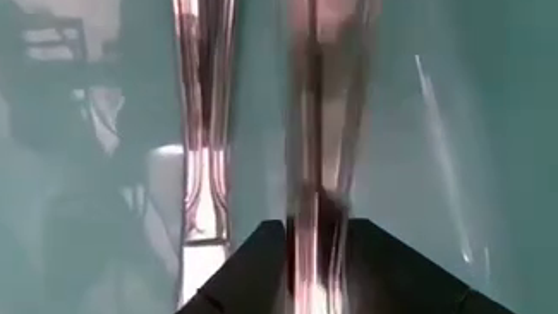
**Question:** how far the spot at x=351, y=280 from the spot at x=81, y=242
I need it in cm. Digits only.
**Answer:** 8.2

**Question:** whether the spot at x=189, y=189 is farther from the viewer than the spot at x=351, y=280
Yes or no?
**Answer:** Yes.

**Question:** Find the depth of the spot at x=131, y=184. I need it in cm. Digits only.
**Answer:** 14.4

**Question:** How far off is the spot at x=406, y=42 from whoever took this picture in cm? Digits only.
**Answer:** 14.3

